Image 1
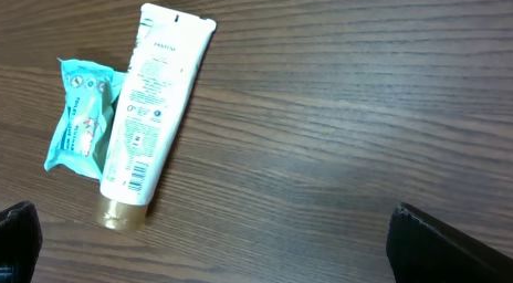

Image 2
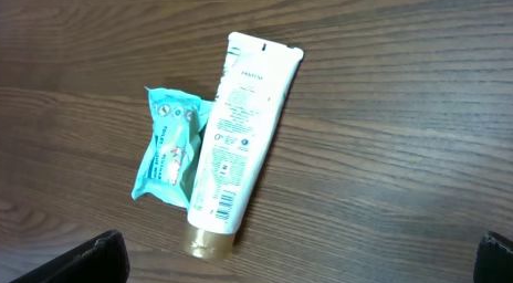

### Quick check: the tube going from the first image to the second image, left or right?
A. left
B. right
B

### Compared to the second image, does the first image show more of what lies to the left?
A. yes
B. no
B

